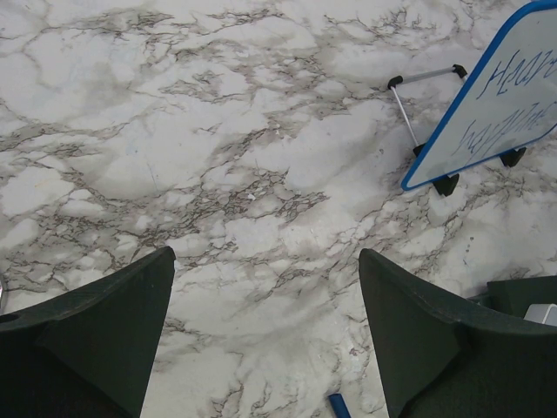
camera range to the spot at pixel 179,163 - 14in
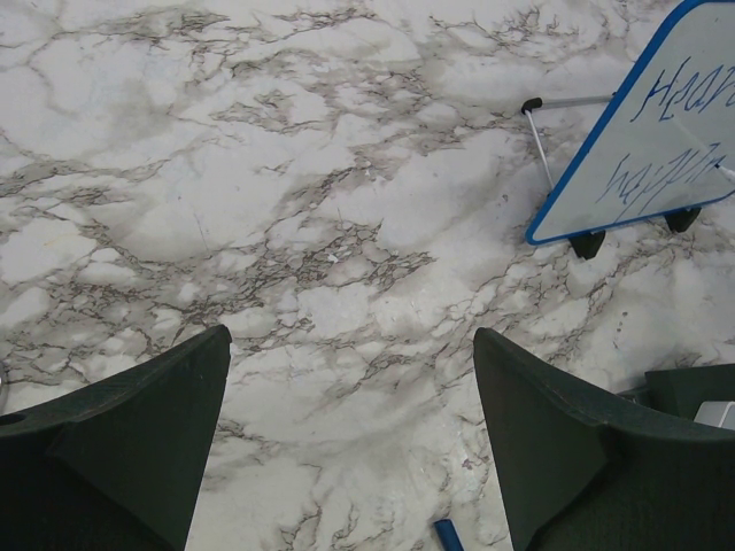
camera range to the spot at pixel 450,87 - 18in
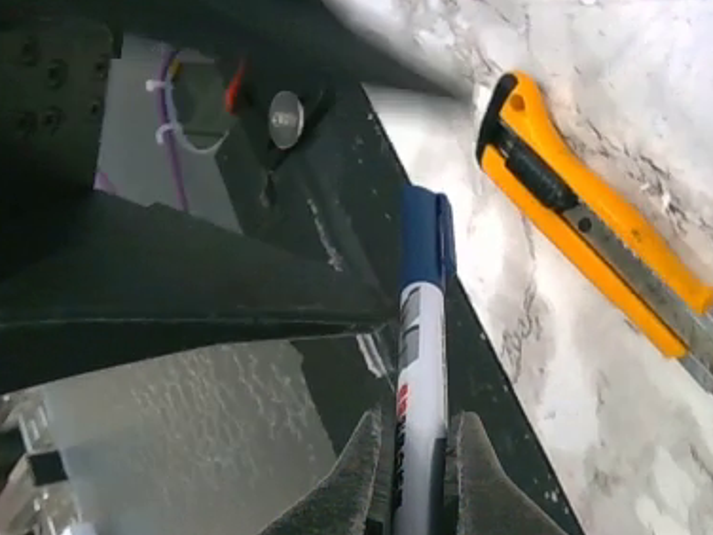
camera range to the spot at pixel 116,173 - 23in
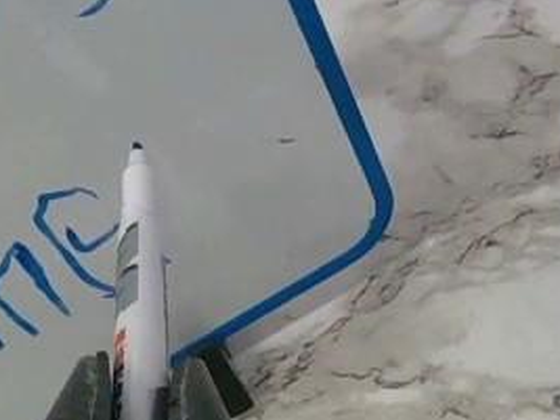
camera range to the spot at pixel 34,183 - 8in
